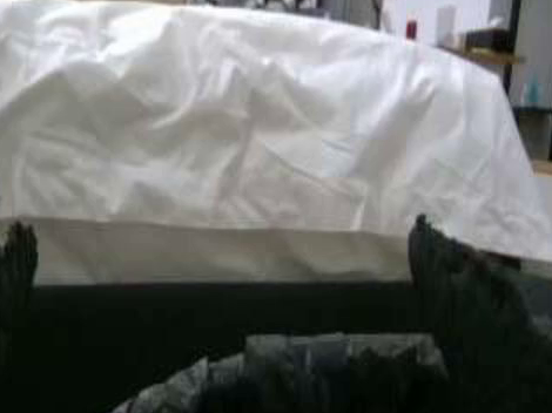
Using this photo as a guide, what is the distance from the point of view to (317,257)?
0.644 metres

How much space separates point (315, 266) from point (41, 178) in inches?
12.09

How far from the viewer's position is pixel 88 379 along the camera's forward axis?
22.53 inches

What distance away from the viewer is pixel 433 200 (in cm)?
68.8

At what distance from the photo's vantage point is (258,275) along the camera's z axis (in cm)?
63.6

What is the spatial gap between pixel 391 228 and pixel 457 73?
0.200 m

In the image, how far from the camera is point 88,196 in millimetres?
523

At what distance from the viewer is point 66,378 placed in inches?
22.12

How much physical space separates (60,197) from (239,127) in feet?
0.634

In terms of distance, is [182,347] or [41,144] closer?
[41,144]

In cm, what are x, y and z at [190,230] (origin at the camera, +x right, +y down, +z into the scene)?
(-8.7, 1.9, 57.3)

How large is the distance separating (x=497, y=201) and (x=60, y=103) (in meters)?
0.499

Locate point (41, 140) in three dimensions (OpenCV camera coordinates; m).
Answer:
(-0.214, -0.046, 0.499)

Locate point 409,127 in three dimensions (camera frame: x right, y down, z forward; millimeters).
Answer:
(148, -66, 690)

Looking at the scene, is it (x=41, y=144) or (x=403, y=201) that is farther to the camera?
(x=403, y=201)

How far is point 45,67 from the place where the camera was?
500 millimetres

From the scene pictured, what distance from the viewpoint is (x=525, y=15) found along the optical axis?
410.6cm

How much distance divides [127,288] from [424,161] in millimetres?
354

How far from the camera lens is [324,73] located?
0.666m

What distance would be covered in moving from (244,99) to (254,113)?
0.050ft
